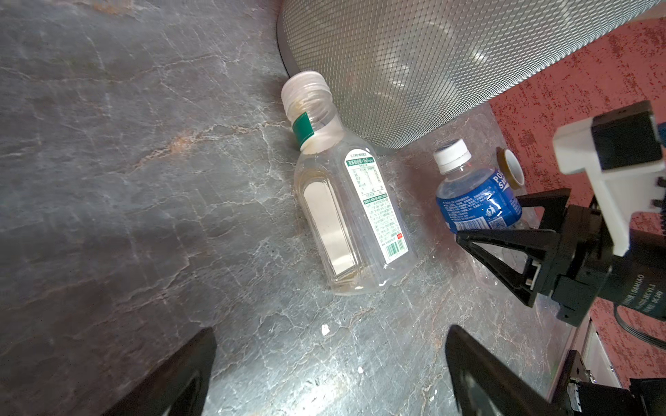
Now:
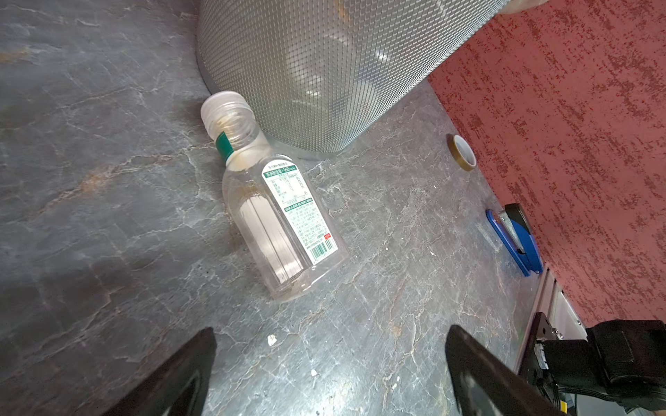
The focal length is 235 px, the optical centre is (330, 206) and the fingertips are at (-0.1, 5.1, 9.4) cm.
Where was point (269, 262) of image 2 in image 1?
[327, 251]
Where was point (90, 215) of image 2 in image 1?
[176, 176]
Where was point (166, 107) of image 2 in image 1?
[246, 80]
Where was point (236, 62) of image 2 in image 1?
[320, 43]
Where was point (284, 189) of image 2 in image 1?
[364, 180]
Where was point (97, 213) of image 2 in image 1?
[182, 176]
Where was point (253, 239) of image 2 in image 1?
[315, 225]
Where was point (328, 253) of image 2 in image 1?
[400, 253]
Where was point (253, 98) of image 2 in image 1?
[331, 81]
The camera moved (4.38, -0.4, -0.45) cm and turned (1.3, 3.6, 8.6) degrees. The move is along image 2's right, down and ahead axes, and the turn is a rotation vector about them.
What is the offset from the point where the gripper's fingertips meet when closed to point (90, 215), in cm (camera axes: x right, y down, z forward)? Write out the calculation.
Same point in image 1: (176, 176)
Lens distortion: small
Corrected for the turn = (176, 176) rotated by (-1.3, -3.6, -8.6) degrees = (152, 206)
Shift in x = 152 - 90 = 62 px
Pixels from centre = 152 - 330 = -178 px
Depth = (focal length * move right - pixels from centre * move ahead) / shift = (235 * 4.38 - (-178) * (-0.45)) / 62 = (1029.3 - 80.1) / 62 = 949.2 / 62 = 15.3 cm
Right of the camera = (x - centre x) * depth / focal length = (90 - 330) * 15.3 / 235 = -15.6 cm
Down from the camera = (y - centre y) * depth / focal length = (215 - 206) * 15.3 / 235 = 0.6 cm
From the fingertips = (right, down, depth) - fingertips = (-15.6, 0.6, 15.3) - (-0.1, 5.1, 9.4) = (-15.5, -4.5, 5.9) cm
Is that point where the fingertips would close? no
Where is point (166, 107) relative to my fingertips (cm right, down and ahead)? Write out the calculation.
Same point in image 1: (246, 80)
Lens distortion: small
Corrected for the turn = (246, 80) rotated by (-1.3, -3.6, -8.6) degrees = (212, 99)
Shift in x = 212 - 166 = 46 px
Pixels from centre = 212 - 330 = -118 px
Depth = (focal length * move right - pixels from centre * move ahead) / shift = (235 * 4.38 - (-118) * (-0.45)) / 46 = (1029.3 - 53.1) / 46 = 976.2 / 46 = 21.2 cm
Right of the camera: about -14.9 cm
Down from the camera: about -8.4 cm
From the fingertips = (right, down, depth) - fingertips = (-14.9, -8.4, 21.2) - (-0.1, 5.1, 9.4) = (-14.8, -13.5, 11.8) cm
Is that point where the fingertips would close? no
